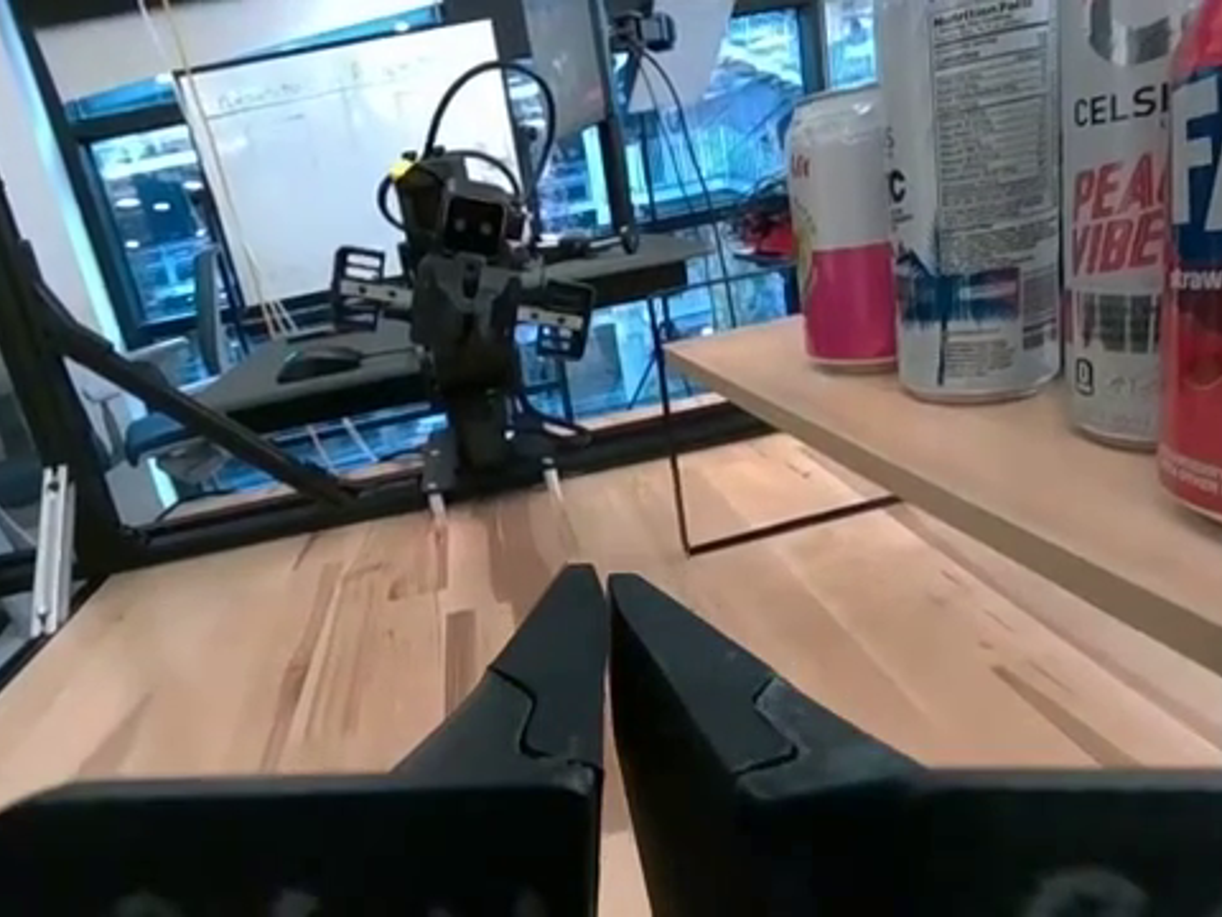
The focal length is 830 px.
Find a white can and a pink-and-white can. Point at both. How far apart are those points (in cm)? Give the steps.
White can: at (966, 49), depth ≈ 27.0 cm
Pink-and-white can: at (836, 136), depth ≈ 34.3 cm
Offset in the image plane ≈ 1.7 cm
Depth offset = 34.3 - 27.0 = 7.3 cm
Distance = sqrt(offset in the image plane^2 + depth offset^2) = sqrt(1.7^2 + 7.3^2) = 7.5 cm
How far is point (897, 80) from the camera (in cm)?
28.9
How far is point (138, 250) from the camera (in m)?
3.576
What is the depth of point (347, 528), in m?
0.759
